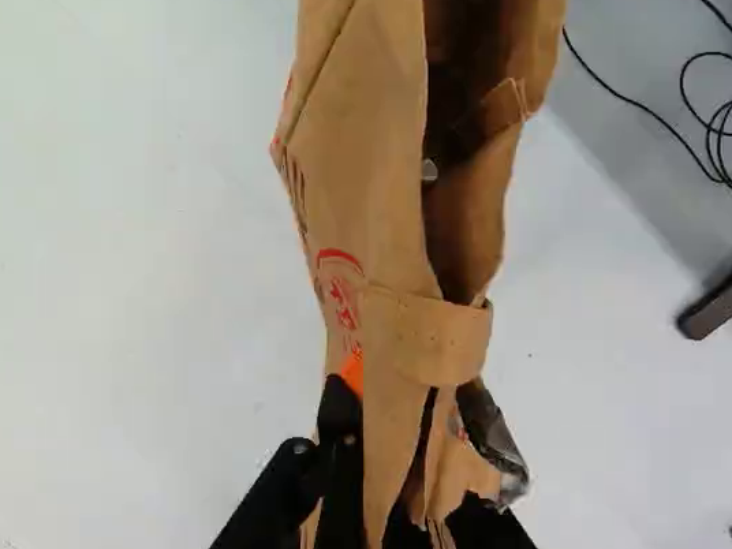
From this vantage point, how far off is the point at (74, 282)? 787 millimetres
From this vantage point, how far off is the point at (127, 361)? 787 millimetres
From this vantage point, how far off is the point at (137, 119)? 775 millimetres
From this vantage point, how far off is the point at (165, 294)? 782 millimetres
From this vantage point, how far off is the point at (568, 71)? 745 millimetres
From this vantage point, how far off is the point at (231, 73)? 765 millimetres
